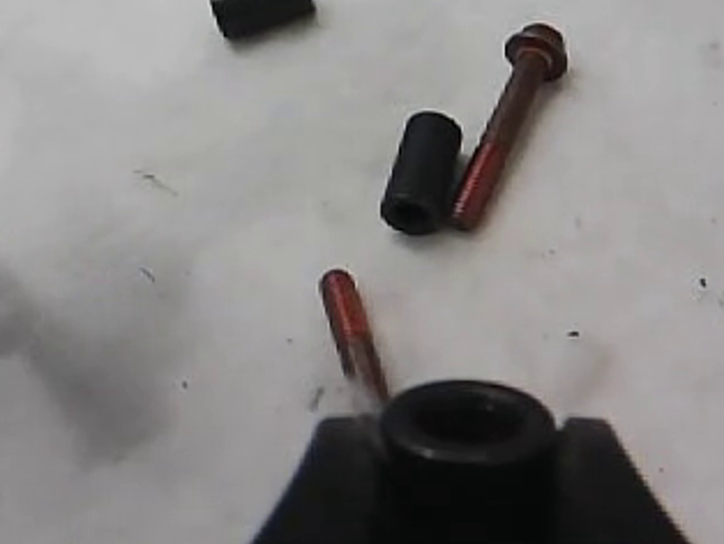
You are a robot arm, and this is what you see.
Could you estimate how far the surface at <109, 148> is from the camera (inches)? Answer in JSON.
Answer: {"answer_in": 14.8}
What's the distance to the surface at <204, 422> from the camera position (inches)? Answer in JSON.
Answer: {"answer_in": 11.8}
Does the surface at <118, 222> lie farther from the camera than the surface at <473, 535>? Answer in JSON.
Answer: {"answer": true}
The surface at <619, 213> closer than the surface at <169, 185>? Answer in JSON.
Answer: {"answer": true}
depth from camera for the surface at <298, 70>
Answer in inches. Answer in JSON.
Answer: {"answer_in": 14.9}
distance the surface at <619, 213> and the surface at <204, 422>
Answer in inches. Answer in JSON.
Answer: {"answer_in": 4.9}
